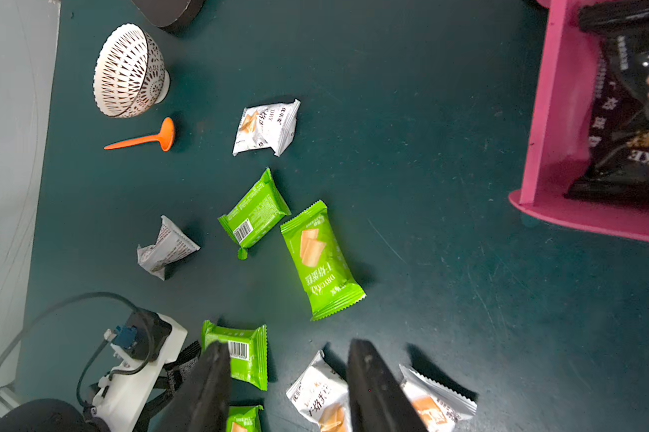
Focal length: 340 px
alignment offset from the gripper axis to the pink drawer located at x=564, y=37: 11.7 centimeters to the right; 7.3 centimeters up
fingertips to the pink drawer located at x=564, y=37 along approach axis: 8.7 centimeters
